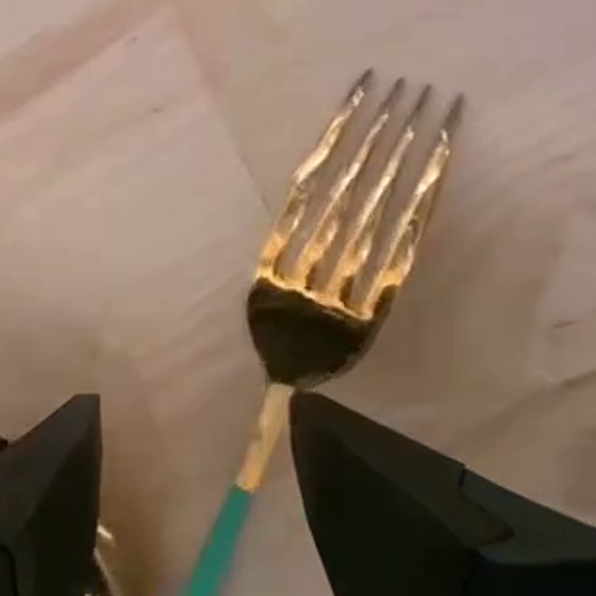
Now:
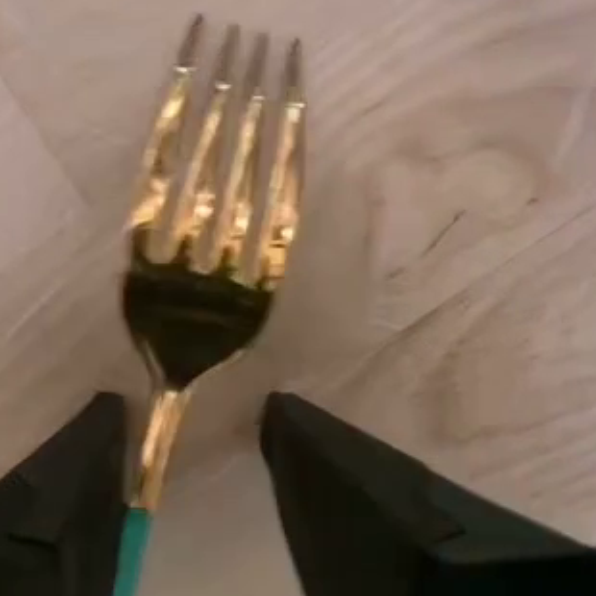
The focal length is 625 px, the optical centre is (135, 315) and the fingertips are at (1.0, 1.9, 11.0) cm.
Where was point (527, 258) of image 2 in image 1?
out of view
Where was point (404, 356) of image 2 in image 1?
[558, 409]
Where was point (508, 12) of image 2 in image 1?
out of view
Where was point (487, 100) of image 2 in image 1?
out of view
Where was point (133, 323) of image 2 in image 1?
[253, 327]
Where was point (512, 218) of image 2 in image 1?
out of view
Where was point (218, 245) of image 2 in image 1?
[340, 270]
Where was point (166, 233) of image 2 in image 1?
[299, 252]
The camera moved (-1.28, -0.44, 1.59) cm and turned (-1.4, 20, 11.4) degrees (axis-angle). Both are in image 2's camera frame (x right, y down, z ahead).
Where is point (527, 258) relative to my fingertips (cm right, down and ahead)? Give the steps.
Match in image 1: out of view, so can't triangulate
Depth ≈ 10.1 cm
Right of the camera = (x − centre x) × depth ÷ focal length = (527 − 135) × 10.1 ÷ 625 = 6.3 cm
Down from the camera = (y − centre y) × depth ÷ focal length = (258 − 315) × 10.1 ÷ 625 = -0.9 cm
Offset = (right, down, depth) − fingertips = (6.3, -0.9, 10.1) − (1.0, 1.9, 11.0) = (5.3, -2.8, -0.9) cm
Between the fingers? no
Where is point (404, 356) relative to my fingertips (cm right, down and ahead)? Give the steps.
Match in image 1: (558, 409)
Lens distortion: small
With the camera's turn undone = (558, 409) rotated by (1.4, -20, -11.4) degrees = (299, 328)
Shift in x = 299 − 404 = -105 px
Pixels from centre = 299 − 135 = 164 px
Depth = (focal length × move right − pixels from centre × move ahead) ÷ shift = (625 × (-1.28) − 164 × 1.59) ÷ (-105) = (-800 − 260.76) ÷ (-105) = -1060.76 ÷ (-105) = 10.1 cm
Right of the camera = (x − centre x) × depth ÷ focal length = (404 − 135) × 10.1 ÷ 625 = 4.3 cm
Down from the camera = (y − centre y) × depth ÷ focal length = (356 − 315) × 10.1 ÷ 625 = 0.7 cm
Offset = (right, down, depth) − fingertips = (4.3, 0.7, 10.1) − (1.0, 1.9, 11.0) = (3.3, -1.2, -0.9) cm
Between the fingers? maybe
